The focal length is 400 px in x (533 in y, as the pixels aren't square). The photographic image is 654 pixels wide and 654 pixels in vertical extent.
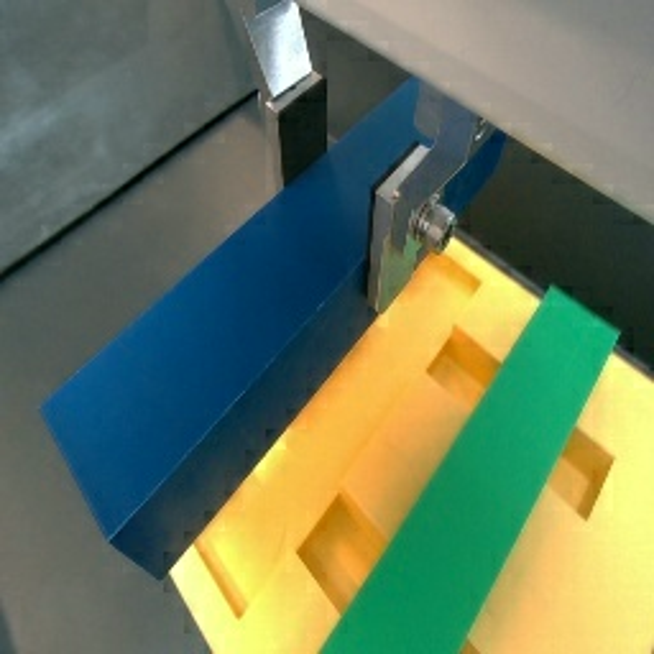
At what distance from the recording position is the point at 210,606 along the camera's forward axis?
178 mm

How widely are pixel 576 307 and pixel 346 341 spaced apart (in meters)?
0.136

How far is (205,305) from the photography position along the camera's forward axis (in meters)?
0.127

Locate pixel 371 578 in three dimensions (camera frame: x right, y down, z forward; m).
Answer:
(0.020, 0.074, 0.155)

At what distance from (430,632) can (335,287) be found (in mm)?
102

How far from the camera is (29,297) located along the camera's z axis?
1.124ft

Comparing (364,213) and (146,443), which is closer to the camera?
(146,443)

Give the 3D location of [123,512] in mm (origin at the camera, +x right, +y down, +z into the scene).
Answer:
(-49, 35, 98)

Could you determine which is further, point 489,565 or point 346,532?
point 346,532

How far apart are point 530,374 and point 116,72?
42.3cm

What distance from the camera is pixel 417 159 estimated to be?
0.382 ft

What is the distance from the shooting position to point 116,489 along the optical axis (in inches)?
3.95

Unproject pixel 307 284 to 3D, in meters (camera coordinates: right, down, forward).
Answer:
(-0.004, -0.010, 0.131)

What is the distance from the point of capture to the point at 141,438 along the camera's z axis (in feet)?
0.349

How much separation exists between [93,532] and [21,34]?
1.129 feet

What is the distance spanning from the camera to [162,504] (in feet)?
0.346

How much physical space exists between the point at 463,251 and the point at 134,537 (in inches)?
9.18

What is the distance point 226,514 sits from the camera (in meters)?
0.205

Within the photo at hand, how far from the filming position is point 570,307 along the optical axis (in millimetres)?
208

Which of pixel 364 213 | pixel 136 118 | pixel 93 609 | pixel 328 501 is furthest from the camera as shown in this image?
pixel 136 118

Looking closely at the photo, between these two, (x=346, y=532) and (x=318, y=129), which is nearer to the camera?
(x=318, y=129)

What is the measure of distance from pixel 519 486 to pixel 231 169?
13.50 inches

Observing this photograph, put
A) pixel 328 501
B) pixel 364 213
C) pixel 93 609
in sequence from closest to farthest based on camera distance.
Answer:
pixel 364 213, pixel 328 501, pixel 93 609
